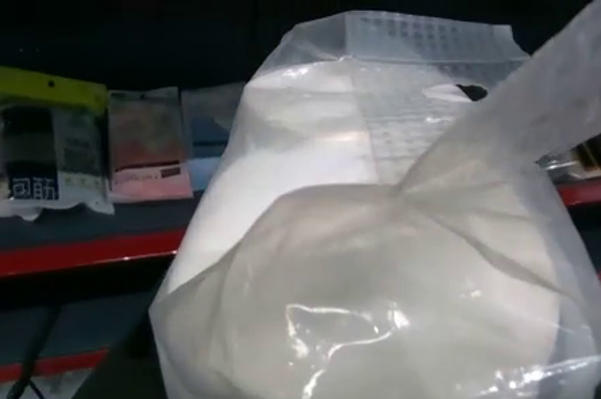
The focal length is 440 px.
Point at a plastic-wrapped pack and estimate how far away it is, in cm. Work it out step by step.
Pixel: (146, 130)
Edges: (110, 147), (185, 143)
Apparent size = √((185 - 110)² + (147 - 143)²) = 75 px
Real size ≈ 11.2 cm
Distance from the camera = focal length × real size / apparent size = 440 × 11.2 / 75 = 65.7 cm
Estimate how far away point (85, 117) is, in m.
0.680
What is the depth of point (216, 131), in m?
0.675
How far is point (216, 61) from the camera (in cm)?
73.3
